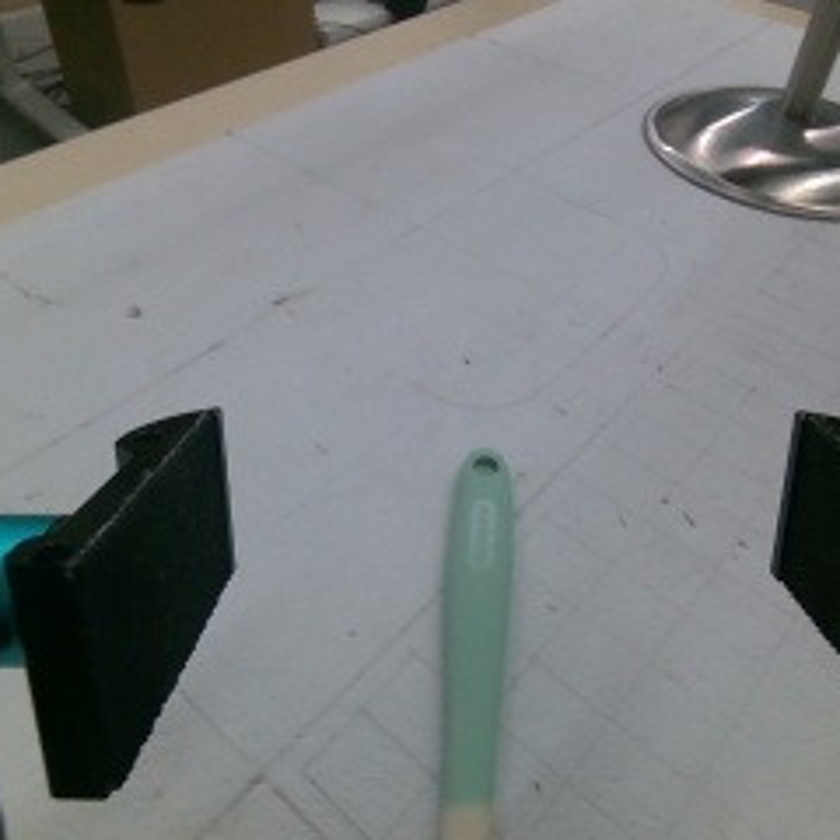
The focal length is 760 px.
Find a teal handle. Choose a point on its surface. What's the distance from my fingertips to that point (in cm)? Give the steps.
Where the fingertips would meet: at (495, 470), depth ≈ 11.4 cm
Teal handle: at (477, 558), depth ≈ 21.9 cm
Ahead = object depth - fingertip depth = 21.9 - 11.4 = 10.5 cm
Right of the fingertips ≈ 0.4 cm
Down from the fingertips ≈ 3.2 cm
Distance = √(ahead² + right² + down²) = √(10.5² + 0.4² + 3.2²) = 11.0 cm
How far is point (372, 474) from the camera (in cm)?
23.9
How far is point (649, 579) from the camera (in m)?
0.217
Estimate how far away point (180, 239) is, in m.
0.325
